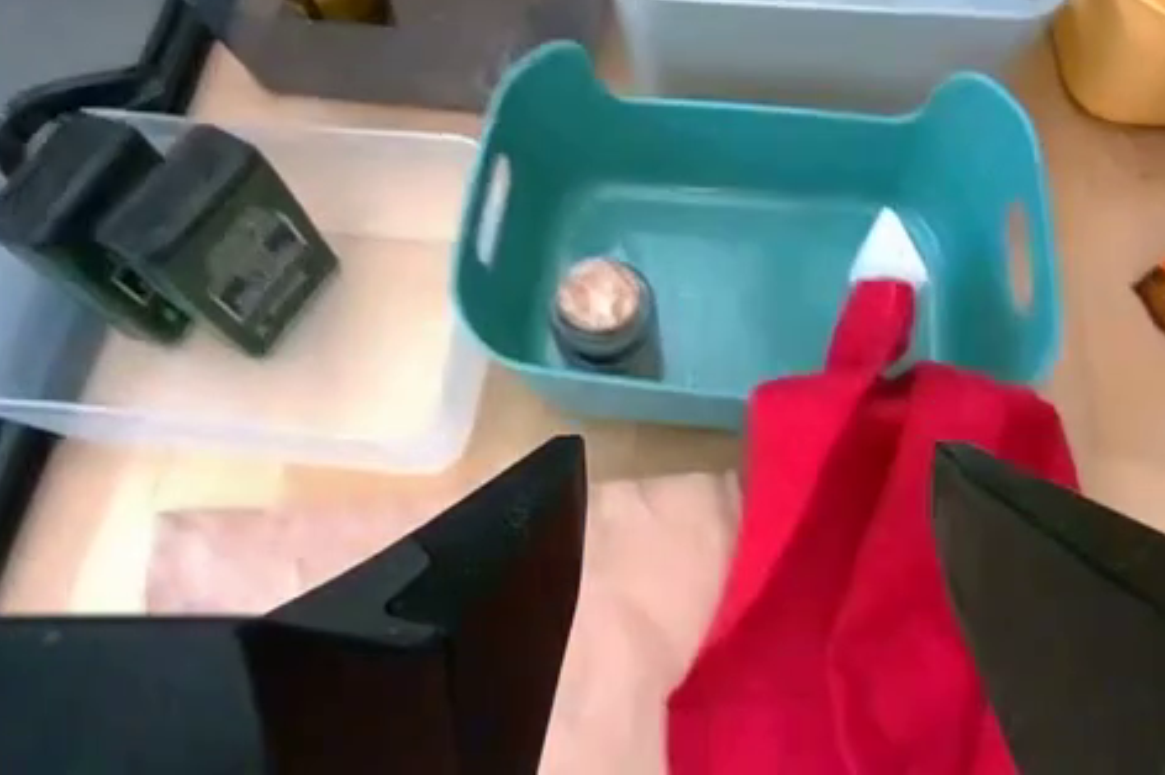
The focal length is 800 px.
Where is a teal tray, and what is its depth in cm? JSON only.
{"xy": [726, 193], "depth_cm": 37.5}
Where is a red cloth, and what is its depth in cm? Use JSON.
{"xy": [833, 689], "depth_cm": 27.9}
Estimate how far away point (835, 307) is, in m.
0.352
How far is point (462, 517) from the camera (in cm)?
8.0
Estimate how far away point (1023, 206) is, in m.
0.297
